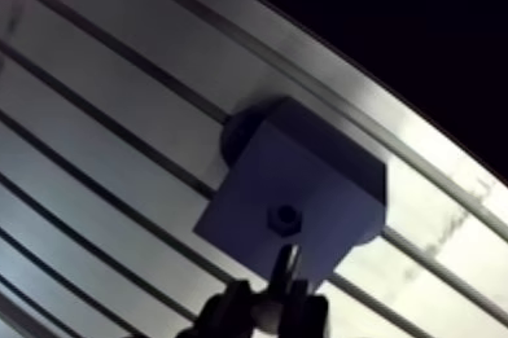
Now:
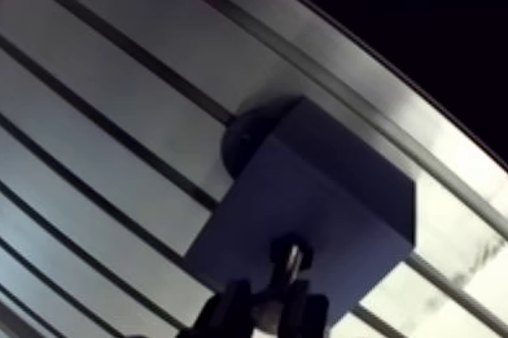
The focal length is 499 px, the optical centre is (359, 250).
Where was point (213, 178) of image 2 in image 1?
[211, 170]
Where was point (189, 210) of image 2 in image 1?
[190, 200]
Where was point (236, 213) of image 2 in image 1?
[236, 187]
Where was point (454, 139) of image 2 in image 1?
[417, 125]
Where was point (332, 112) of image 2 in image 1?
[312, 107]
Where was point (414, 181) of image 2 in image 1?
[385, 164]
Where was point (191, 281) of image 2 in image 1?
[196, 269]
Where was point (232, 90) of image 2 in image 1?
[227, 93]
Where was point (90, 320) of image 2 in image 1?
[101, 314]
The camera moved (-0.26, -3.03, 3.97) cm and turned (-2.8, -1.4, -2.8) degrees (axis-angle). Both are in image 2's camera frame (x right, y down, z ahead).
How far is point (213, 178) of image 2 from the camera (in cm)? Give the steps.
In image 1: (211, 170)
Lens distortion: too large to triangulate
Depth: about 27.3 cm
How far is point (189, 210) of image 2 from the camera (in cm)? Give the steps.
In image 1: (190, 200)
Lens distortion: too large to triangulate
Depth: about 28.6 cm
